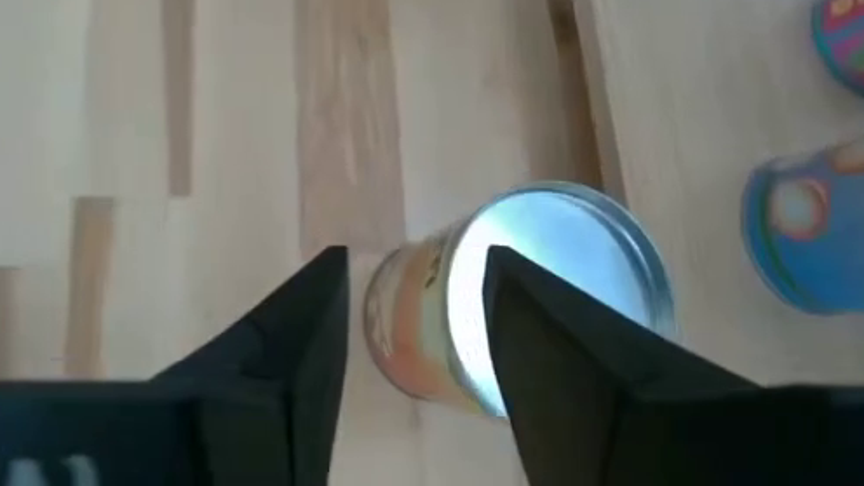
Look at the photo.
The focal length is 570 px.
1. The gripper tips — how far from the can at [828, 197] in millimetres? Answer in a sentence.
From the end effector fingertips to the can at [828, 197] it is 184mm.
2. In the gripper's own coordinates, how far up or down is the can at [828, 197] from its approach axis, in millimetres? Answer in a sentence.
The up/down offset of the can at [828, 197] from the tool axis, in the gripper's own frame, is 23mm down.
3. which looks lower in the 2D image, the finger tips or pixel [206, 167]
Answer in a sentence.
In the 2D image, the finger tips appear lower than pixel [206, 167].
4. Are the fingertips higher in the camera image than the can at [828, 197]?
No.
